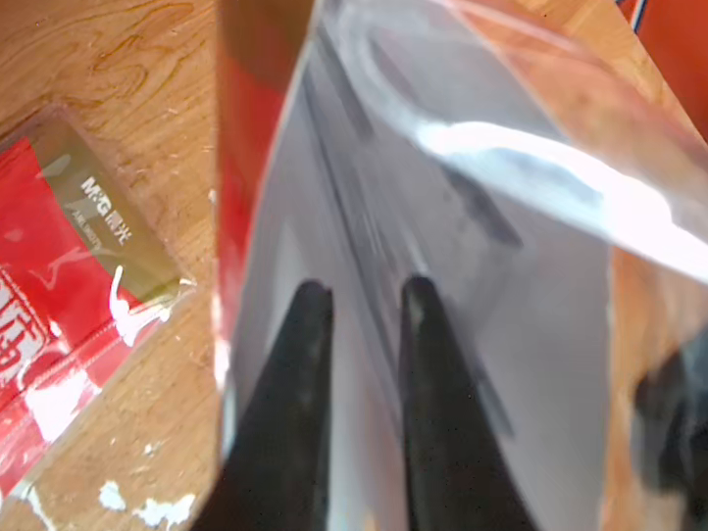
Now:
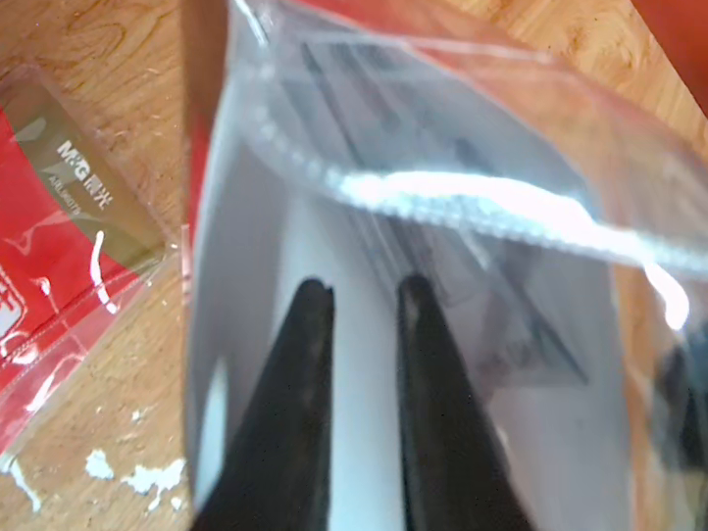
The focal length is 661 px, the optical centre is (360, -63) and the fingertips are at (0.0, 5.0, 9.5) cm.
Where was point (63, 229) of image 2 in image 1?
[84, 263]
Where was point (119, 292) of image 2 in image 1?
[135, 326]
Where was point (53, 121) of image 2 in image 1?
[78, 158]
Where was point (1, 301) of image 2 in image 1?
[25, 330]
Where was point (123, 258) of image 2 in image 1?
[140, 292]
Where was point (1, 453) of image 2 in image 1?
[20, 479]
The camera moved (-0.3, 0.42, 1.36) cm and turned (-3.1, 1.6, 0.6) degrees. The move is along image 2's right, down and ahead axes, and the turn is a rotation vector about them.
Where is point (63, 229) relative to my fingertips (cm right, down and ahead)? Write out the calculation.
Match in image 1: (84, 263)
Lens distortion: small
With the camera's turn undone = (84, 263) rotated by (3.1, -1.6, -0.6) degrees = (72, 226)
Parallax in x = 72 - 63 = 9 px, too small to triangulate
Depth ~ 21.6 cm
Right of the camera ~ -9.7 cm
Down from the camera ~ 9.0 cm
Offset = (right, down, depth) - fingertips = (-9.7, 9.0, 21.6) - (0.0, 5.0, 9.5) = (-9.7, 4.0, 12.1) cm
Between the fingers? no
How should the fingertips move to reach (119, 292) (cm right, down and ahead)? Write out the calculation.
Match in image 1: (135, 326)
Lens distortion: small
With the camera's turn undone = (135, 326) rotated by (3.1, -1.6, -0.6) degrees = (125, 285)
Parallax in y = 285 - 292 = -7 px, too small to triangulate
Depth ~ 22.1 cm
Right of the camera ~ -8.1 cm
Down from the camera ~ 11.2 cm
Offset = (right, down, depth) - fingertips = (-8.1, 11.2, 22.1) - (0.0, 5.0, 9.5) = (-8.1, 6.2, 12.6) cm
Between the fingers? no
